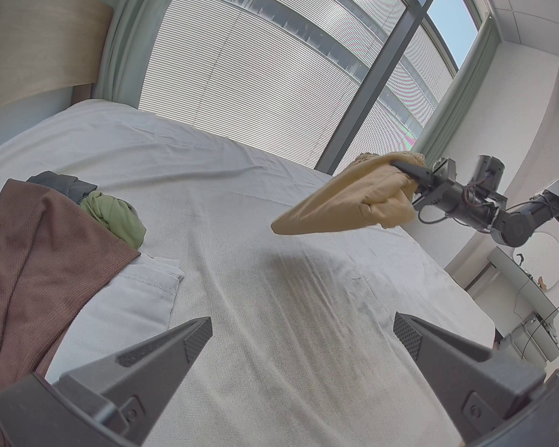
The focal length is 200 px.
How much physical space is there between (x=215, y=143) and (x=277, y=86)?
0.594 metres

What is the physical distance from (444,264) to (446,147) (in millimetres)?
1229

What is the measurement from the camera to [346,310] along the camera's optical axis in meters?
0.365

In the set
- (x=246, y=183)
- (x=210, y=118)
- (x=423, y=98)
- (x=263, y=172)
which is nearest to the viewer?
(x=246, y=183)

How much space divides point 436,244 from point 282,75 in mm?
2012

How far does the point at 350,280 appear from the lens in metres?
0.452

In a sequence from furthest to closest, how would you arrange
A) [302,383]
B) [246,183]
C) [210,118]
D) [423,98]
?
[423,98]
[210,118]
[246,183]
[302,383]

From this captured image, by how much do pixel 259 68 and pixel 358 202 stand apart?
1.175 m

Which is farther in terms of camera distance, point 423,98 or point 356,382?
point 423,98

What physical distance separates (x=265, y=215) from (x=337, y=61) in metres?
1.269

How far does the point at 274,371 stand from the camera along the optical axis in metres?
0.220

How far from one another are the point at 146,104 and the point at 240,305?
1.192 m

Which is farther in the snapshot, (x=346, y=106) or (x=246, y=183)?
(x=346, y=106)

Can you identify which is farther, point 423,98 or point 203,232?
point 423,98

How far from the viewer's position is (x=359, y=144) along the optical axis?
1.418 metres

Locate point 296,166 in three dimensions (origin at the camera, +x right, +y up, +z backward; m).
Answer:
(0.101, 0.352, -1.180)

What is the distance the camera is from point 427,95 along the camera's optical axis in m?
1.264

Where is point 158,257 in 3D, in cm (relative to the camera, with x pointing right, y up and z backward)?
(-19.2, -5.3, -28.2)

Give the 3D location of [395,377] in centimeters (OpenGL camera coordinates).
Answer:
(20.2, -28.2, -25.8)

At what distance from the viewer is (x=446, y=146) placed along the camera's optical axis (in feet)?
5.000

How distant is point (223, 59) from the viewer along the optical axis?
878 mm

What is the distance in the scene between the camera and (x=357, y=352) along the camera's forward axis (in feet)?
0.942

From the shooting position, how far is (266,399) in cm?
18.6
